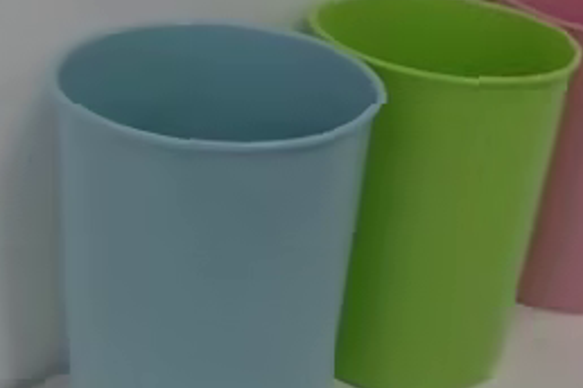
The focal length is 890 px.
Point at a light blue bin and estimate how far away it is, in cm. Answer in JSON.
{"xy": [211, 262], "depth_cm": 40.0}
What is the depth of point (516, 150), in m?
0.50
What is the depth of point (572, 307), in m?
0.67
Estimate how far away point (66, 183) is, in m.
0.43
